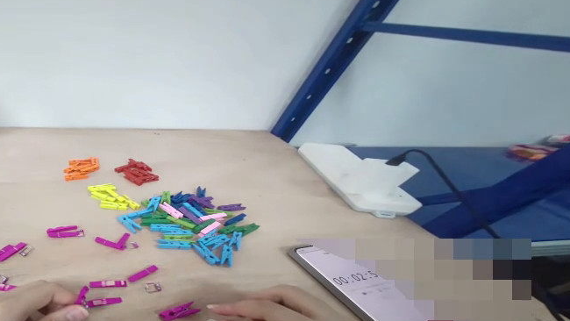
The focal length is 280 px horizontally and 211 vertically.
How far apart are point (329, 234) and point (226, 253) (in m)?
0.157

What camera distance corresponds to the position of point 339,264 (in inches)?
14.65

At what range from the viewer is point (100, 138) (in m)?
0.481

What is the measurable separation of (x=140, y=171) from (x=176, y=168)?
0.215 ft

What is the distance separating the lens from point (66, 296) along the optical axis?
143 millimetres

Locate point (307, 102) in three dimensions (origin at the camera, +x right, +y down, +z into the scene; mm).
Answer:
(35, -154, 749)

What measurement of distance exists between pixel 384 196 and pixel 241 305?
1.186ft

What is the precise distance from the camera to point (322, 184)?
584mm

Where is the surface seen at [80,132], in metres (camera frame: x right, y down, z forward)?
(-0.348, -0.098, 0.481)

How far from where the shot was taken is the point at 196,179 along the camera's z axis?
448 mm

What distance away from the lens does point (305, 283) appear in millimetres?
328

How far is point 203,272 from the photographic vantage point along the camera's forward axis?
0.921ft

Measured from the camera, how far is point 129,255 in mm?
255

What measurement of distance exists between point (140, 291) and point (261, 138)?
54.9 centimetres

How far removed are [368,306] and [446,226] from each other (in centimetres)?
24.6

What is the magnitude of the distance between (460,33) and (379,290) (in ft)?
1.888

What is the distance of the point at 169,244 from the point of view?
29.1 centimetres

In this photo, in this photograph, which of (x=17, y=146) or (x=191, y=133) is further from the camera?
(x=191, y=133)

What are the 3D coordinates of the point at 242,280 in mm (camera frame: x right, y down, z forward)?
(-26, 153, 293)
